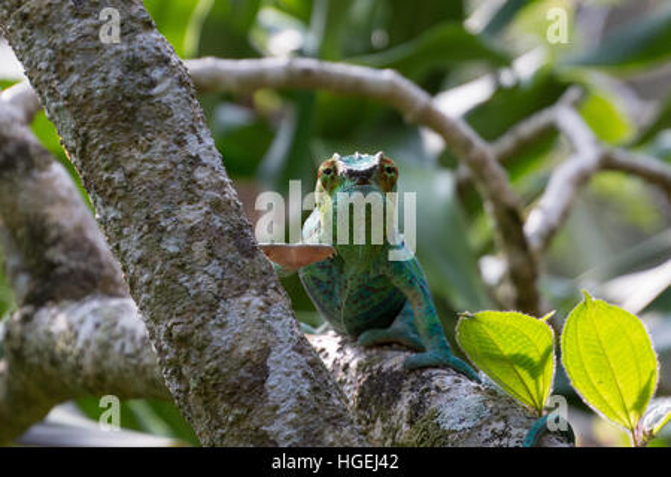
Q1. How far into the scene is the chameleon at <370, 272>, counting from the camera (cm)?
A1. 42.4

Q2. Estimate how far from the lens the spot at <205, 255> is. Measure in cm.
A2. 31.9

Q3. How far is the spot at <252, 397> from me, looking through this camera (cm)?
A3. 31.0

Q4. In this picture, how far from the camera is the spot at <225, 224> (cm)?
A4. 32.4

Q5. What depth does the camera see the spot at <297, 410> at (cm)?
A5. 30.8

